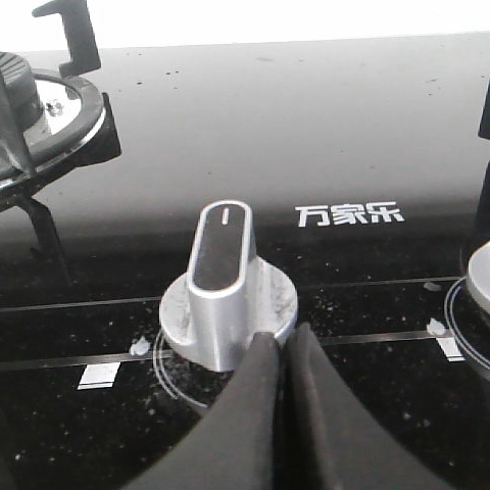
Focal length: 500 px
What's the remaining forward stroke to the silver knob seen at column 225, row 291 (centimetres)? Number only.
1.6
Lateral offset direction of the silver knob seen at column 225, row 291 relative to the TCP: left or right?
left
